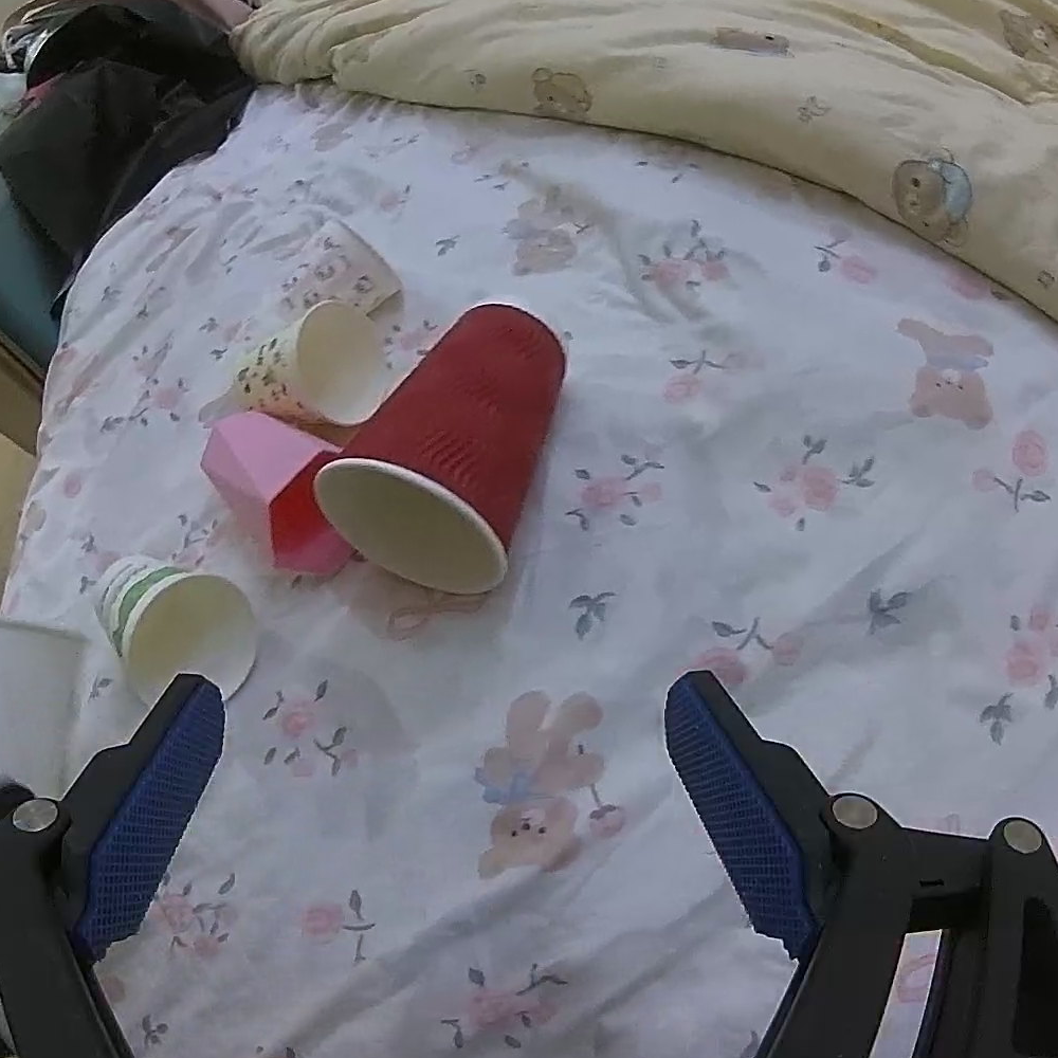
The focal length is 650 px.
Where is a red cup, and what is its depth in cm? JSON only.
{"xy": [425, 488], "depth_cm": 23.3}
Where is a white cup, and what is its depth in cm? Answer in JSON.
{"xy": [166, 622], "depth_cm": 28.1}
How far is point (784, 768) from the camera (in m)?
0.081
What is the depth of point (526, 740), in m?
0.247
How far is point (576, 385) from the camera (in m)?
0.331
